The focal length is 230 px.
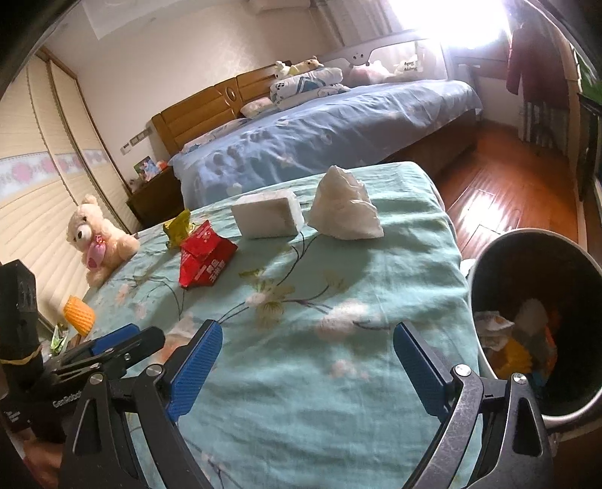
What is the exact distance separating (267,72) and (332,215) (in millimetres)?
2828

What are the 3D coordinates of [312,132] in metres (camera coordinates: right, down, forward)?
(0.021, -0.345, 0.573)

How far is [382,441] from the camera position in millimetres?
95

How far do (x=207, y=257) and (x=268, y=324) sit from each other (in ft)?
0.371

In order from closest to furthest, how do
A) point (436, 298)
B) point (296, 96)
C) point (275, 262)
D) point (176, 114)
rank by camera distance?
point (436, 298), point (275, 262), point (296, 96), point (176, 114)

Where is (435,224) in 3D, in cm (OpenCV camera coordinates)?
(12.4, -3.2, 19.4)

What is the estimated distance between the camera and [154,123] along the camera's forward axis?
5.470 ft

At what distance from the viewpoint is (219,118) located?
1.983 meters

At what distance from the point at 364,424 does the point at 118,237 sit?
624mm

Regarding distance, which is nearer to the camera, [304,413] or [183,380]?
[183,380]

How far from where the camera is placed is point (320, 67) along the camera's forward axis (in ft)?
4.499

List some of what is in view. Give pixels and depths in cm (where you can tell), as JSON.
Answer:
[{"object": "red wrapper", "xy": [204, 255], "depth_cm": 24.2}, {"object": "dark trash bin", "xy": [579, 398]}, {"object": "wooden floor", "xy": [500, 195], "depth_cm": 84.0}]

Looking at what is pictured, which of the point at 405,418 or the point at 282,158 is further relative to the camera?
the point at 282,158

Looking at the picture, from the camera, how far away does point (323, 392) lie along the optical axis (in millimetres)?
130

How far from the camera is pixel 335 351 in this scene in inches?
5.82

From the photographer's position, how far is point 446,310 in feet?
0.443

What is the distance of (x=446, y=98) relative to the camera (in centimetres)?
79.9

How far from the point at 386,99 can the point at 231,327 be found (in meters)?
0.894
